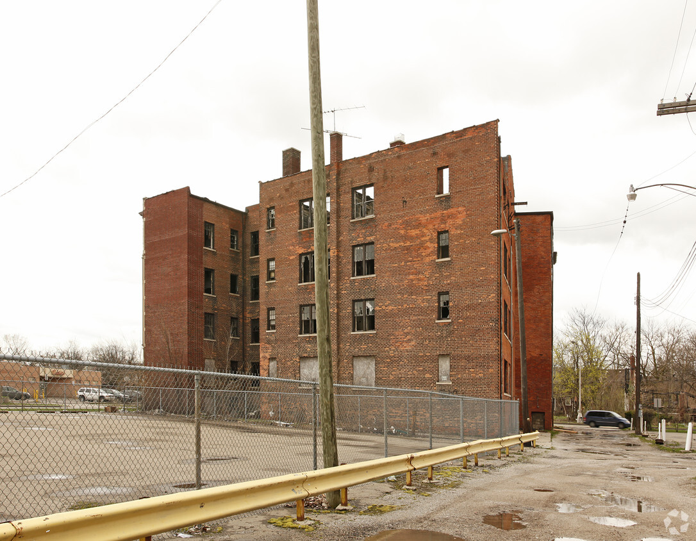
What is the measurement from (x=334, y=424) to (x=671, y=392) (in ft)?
214

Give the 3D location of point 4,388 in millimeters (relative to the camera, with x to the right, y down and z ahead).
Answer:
(-3132, 1071, 5441)

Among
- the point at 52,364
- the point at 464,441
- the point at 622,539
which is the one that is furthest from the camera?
the point at 464,441

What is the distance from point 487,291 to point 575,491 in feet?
56.8

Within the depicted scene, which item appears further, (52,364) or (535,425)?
(535,425)

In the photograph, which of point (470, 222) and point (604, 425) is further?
point (604, 425)

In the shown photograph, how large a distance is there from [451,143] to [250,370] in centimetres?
2133

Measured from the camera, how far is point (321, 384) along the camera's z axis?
9.16 m

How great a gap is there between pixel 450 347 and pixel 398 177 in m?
9.55

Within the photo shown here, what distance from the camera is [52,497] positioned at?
8.95 meters

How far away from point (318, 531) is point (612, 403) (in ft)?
243

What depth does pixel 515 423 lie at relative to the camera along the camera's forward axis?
27.0m

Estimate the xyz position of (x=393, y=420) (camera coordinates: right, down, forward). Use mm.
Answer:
(2127, 6947, 27734)

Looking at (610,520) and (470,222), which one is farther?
(470,222)

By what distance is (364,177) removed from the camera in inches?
1321

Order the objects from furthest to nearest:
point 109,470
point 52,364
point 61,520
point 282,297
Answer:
1. point 282,297
2. point 109,470
3. point 52,364
4. point 61,520

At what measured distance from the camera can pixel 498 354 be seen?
2820 cm

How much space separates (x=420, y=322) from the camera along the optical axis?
1199 inches

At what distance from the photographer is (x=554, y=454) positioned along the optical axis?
21594mm

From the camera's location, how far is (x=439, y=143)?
3112 cm

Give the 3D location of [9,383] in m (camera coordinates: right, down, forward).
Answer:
(-3.06, 1.02, 5.40)

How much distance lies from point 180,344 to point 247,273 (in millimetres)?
7609

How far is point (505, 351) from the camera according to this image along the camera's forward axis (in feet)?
102
